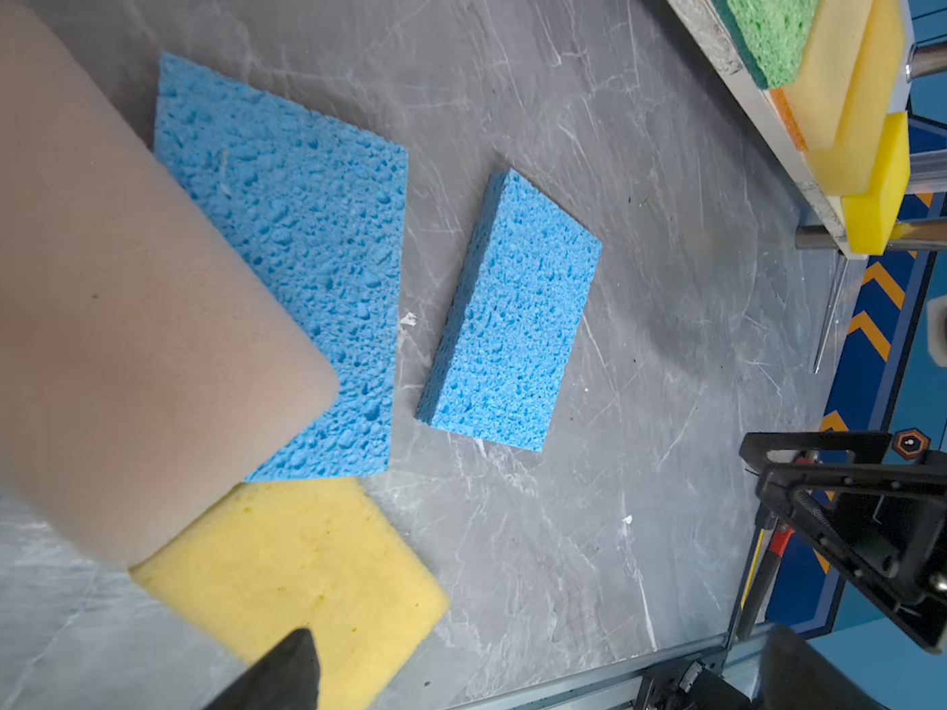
<question>Is the whitish-pink sponge at (83, 297) found on the right side of the jaws from the camera's view?
a) Yes
b) No</question>
<answer>b) No</answer>
<question>how far ahead of the gripper tips is the whitish-pink sponge at (83, 297) along its axis
a) 4.5 cm
b) 3.2 cm</question>
<answer>a) 4.5 cm</answer>
<question>how much do we shift the wrist sideways to center the fingers on the pale yellow sponge at (300, 580)
a) left 9.3 cm
b) right 9.3 cm</question>
<answer>a) left 9.3 cm</answer>
<question>camera view, up or down, to get the fingers pointed at the whitish-pink sponge at (83, 297)
a) down
b) up</question>
<answer>b) up</answer>
